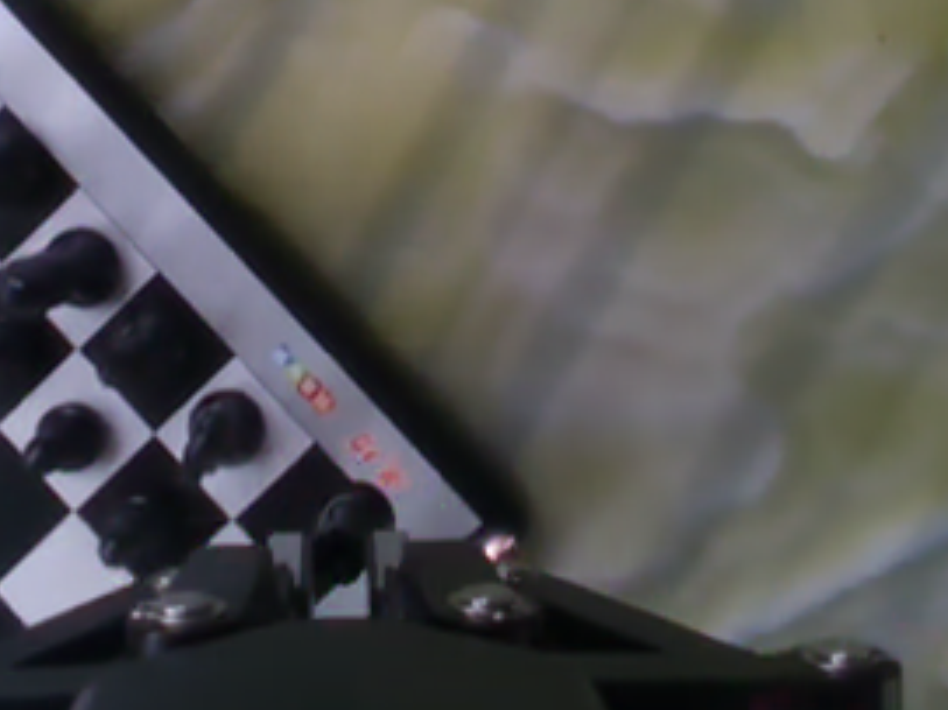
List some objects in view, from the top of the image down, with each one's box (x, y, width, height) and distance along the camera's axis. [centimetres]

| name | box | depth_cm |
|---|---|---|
| black chess piece | [182, 392, 84, 87] | 29.5 |
| black chess piece | [24, 402, 84, 70] | 30.1 |

